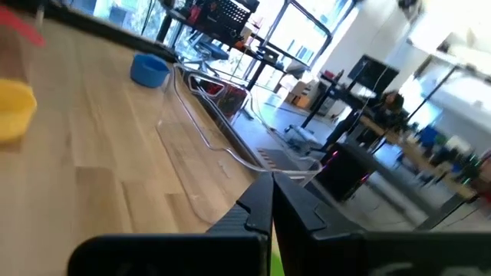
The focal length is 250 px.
Query: What is the remaining forward travel for the fingers to reach the yellow cup?
1: 7 in
2: 4 in
Result: 1
Query: How far do I need to slide sideways to line up with the yellow cup?
1: 10 in left
2: 10 in right
Result: 1
